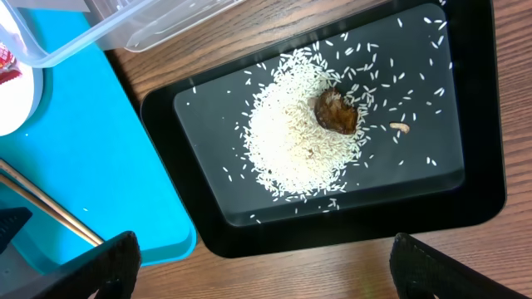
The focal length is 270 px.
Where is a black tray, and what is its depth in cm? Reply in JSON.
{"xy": [426, 199], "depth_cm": 25.6}
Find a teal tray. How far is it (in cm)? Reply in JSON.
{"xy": [80, 149], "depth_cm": 31.9}
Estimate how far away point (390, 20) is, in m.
0.209
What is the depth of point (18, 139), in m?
0.332
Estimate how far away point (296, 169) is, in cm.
27.3
